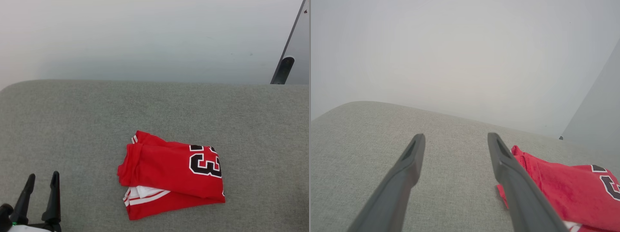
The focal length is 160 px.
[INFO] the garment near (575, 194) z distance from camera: 23.1 centimeters.
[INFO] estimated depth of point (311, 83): 67.2 centimeters.
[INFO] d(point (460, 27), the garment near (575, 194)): 57.1 centimeters.
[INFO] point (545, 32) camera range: 57.1 centimeters.
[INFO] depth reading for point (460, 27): 56.2 centimeters.
